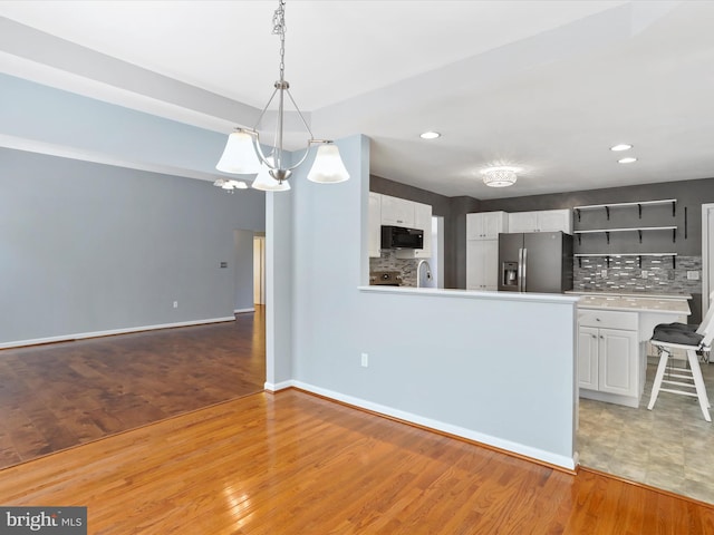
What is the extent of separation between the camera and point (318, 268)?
372 cm

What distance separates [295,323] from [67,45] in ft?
8.81

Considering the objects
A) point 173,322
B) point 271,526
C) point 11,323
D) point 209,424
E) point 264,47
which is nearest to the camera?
point 271,526

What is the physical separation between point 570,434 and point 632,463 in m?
0.49

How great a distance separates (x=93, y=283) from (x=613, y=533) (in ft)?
23.5

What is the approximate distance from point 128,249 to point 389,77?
589 cm

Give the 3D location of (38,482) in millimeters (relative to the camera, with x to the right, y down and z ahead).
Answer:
(-1795, 1210, 2238)

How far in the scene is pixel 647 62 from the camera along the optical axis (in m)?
2.18

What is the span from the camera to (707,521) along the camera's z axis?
1938mm

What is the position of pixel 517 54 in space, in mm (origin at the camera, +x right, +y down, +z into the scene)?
(922, -1230, 2287)

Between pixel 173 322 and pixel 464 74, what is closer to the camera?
pixel 464 74

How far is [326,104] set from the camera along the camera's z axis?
128 inches

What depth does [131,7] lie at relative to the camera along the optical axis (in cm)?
203

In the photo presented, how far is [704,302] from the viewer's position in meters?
5.16

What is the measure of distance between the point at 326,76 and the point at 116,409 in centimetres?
319

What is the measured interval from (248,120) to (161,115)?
2.14 ft

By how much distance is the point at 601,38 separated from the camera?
79.0 inches

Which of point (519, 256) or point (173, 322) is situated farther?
point (173, 322)

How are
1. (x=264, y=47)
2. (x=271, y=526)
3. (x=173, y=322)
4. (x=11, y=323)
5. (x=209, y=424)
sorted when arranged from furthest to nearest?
1. (x=173, y=322)
2. (x=11, y=323)
3. (x=209, y=424)
4. (x=264, y=47)
5. (x=271, y=526)

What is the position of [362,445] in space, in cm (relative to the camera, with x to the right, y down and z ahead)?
(3, 122, 272)

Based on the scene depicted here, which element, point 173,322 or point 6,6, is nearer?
point 6,6

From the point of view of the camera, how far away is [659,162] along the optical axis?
4371 millimetres

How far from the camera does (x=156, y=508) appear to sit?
2.00 m
